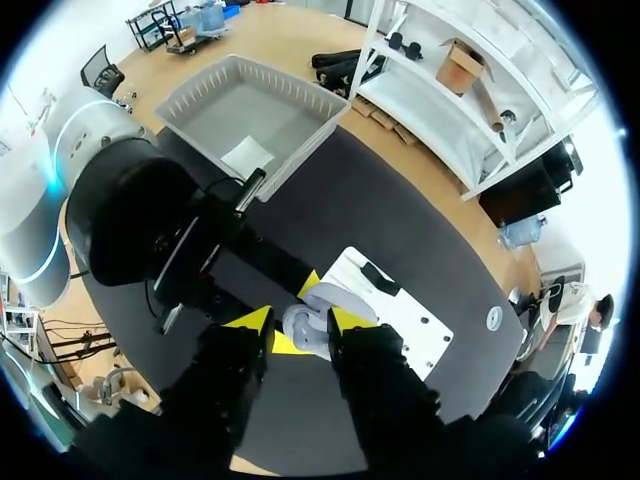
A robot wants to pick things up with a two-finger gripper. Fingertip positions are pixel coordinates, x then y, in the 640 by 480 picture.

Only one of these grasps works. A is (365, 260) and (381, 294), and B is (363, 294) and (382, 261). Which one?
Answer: B

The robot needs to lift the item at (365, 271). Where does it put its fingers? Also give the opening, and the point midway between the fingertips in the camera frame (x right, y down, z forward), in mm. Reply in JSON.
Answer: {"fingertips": [[368, 290], [382, 269]], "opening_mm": 41, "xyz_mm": [110, 75, 323]}

